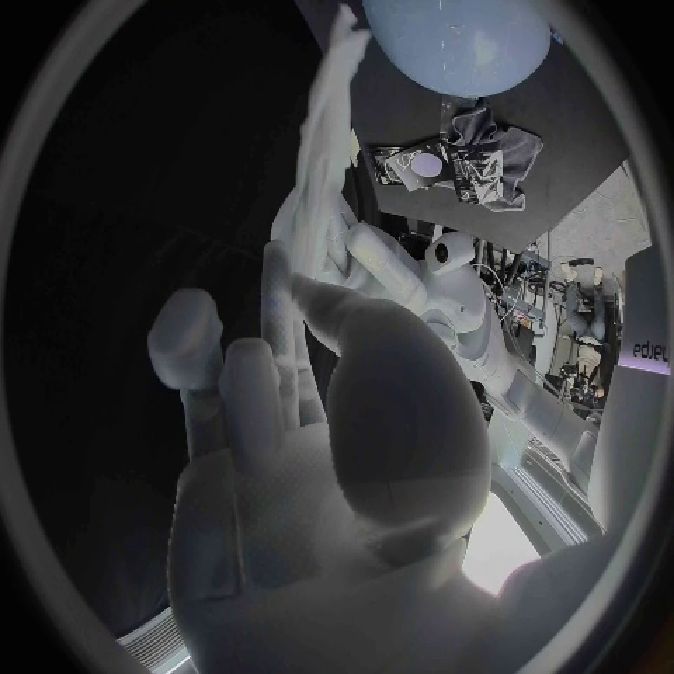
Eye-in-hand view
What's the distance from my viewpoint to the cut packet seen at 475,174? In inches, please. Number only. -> 12.2
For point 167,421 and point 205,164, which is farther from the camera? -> point 167,421
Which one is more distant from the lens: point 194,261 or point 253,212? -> point 253,212
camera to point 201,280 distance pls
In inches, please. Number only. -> 17.0
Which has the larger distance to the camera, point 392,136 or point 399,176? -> point 399,176
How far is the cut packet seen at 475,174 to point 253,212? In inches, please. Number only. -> 24.9
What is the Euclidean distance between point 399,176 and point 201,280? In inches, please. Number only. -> 24.1
